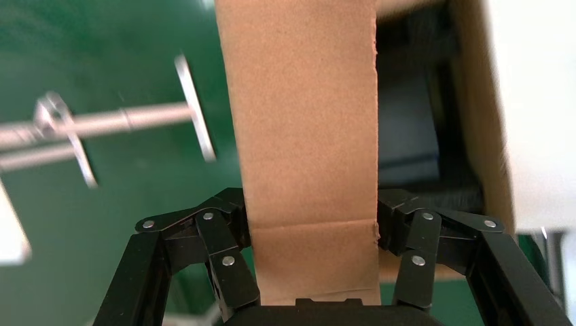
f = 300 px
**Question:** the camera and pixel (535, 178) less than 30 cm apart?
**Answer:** No

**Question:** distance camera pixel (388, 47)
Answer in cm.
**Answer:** 52.9 cm

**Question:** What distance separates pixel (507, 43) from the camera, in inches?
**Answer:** 18.3 in

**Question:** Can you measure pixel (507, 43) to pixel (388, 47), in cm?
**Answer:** 18.1 cm

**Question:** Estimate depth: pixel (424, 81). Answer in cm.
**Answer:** 57.1 cm

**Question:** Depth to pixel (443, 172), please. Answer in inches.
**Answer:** 24.0 in

